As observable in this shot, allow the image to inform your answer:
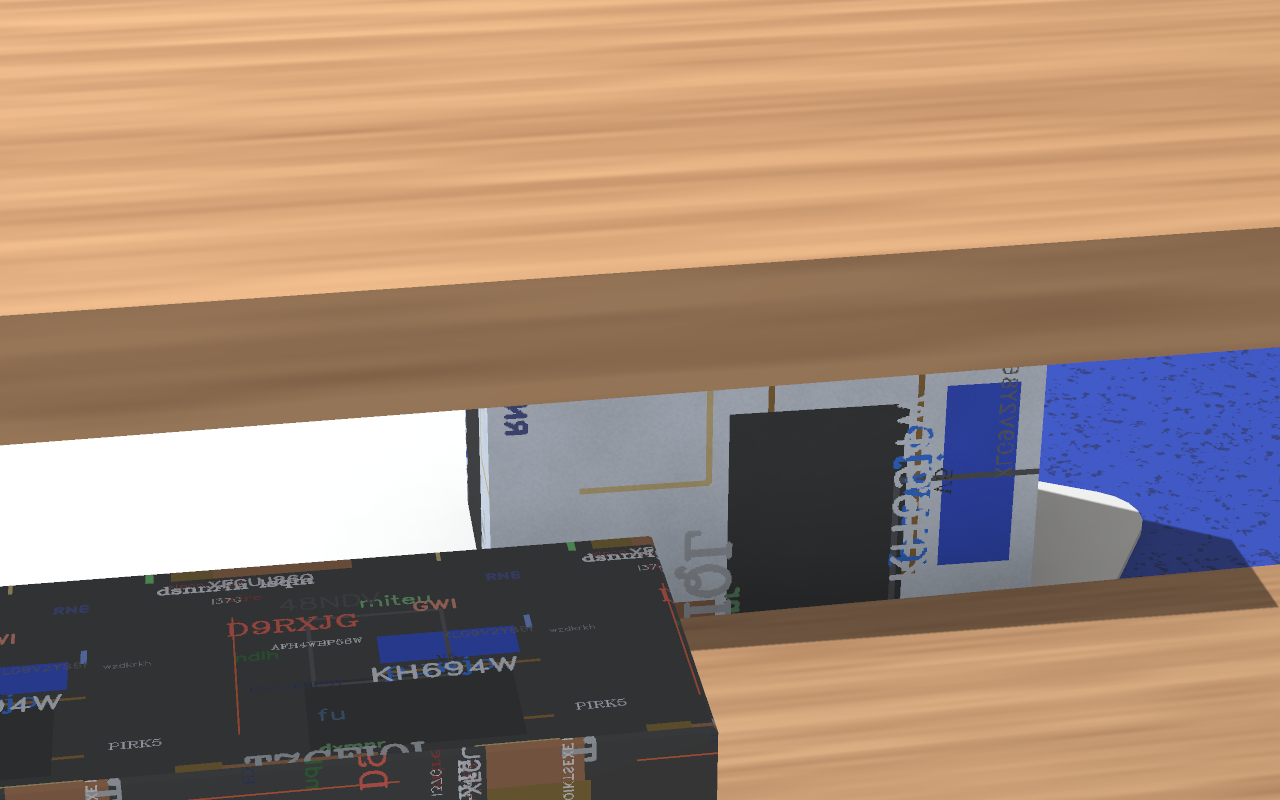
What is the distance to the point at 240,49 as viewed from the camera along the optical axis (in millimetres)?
377

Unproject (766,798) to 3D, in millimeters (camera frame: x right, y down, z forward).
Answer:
(25, 80, 553)

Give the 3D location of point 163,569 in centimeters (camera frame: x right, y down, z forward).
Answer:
(-11.5, 4.1, 66.6)

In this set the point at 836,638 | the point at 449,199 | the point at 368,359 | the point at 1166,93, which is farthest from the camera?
the point at 836,638

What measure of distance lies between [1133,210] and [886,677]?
28.0cm

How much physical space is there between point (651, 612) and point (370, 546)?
0.679 feet

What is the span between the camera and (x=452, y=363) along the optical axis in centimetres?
31.1

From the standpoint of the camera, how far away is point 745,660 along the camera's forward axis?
60.0 centimetres

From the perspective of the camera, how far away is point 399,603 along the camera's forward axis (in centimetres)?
48.3

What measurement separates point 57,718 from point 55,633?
0.027 metres

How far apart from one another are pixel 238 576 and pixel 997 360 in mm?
206

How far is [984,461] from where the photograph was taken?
63.5cm

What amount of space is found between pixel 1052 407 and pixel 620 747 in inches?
12.94

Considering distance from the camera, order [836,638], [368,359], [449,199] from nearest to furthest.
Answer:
[368,359], [449,199], [836,638]

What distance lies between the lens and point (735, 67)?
37.1 centimetres

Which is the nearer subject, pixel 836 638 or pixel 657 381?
pixel 657 381

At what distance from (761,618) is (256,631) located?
169 mm

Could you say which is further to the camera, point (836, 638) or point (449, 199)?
point (836, 638)

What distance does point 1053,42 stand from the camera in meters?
0.381

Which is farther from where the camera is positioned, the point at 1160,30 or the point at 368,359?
the point at 1160,30

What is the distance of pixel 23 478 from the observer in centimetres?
70.8

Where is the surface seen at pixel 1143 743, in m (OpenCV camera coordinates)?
(0.104, 0.071, 0.571)

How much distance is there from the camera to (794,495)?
63.2 centimetres
